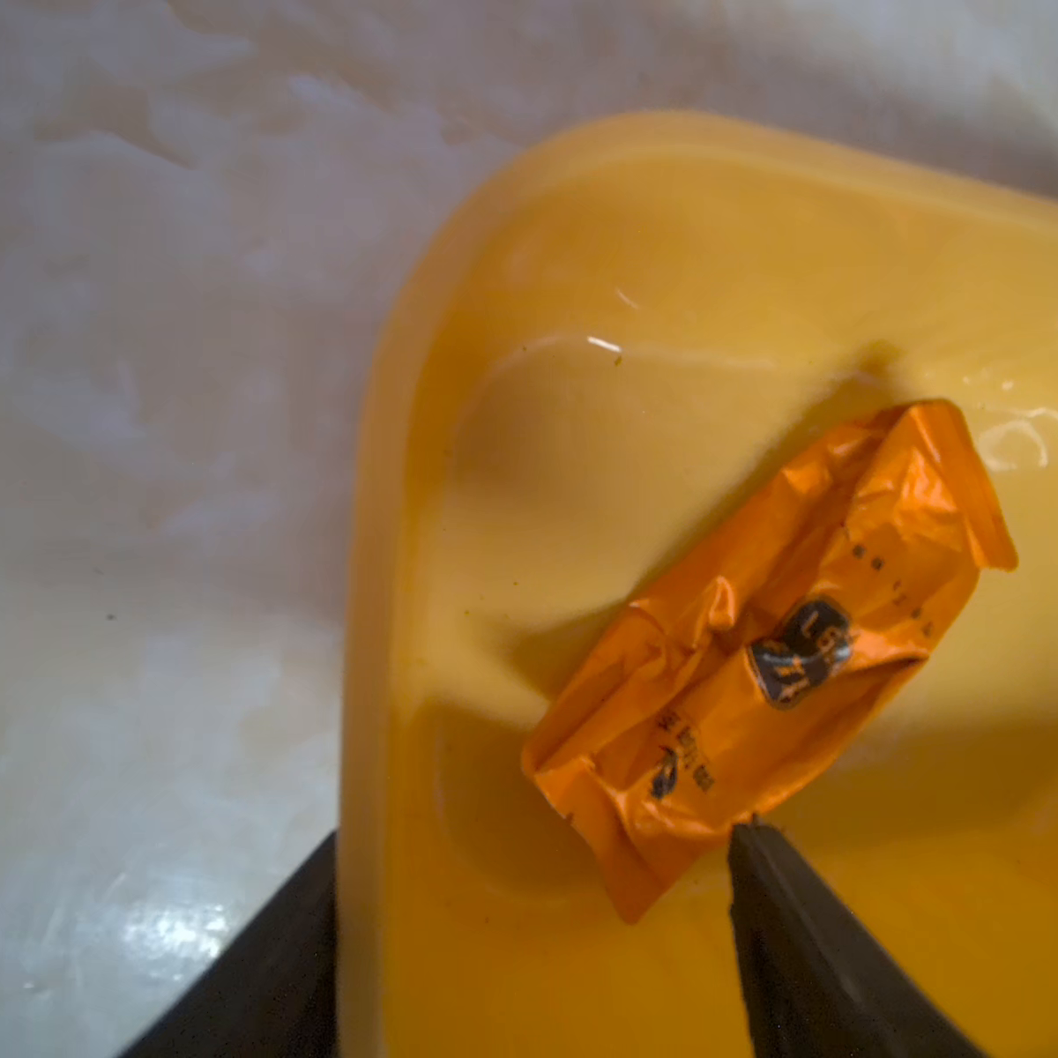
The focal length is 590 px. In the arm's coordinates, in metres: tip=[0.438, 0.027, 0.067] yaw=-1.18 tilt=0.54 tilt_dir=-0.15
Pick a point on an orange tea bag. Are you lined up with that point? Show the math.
Orange tea bag: at (766, 642)
Spot straight below the gripper: (490, 750)
Gap right in the picture: about 0.060 m
Gap up in the picture: about 0.024 m
Picture right, in the arm's axes = (cos(yaw), sin(yaw)) = (cos(-1.18), sin(-1.18)) = (0.381, -0.925)
Picture up, in the arm's axes = (-sin(yaw), cos(yaw)) = (0.925, 0.381)
Move = gap right * picture right + gap up * picture up = 0.060 * (0.381, -0.925) + 0.024 * (0.925, 0.381) = (0.045, -0.046) m
Target = tip + move = (0.438, 0.027) + (0.045, -0.046) = (0.483, -0.019) m
Distance to move = sqrt(0.045^2 + (-0.046)^2) = 0.064 m
Lined up (within 0.02 m)? 0.064 >= 0.02, so no
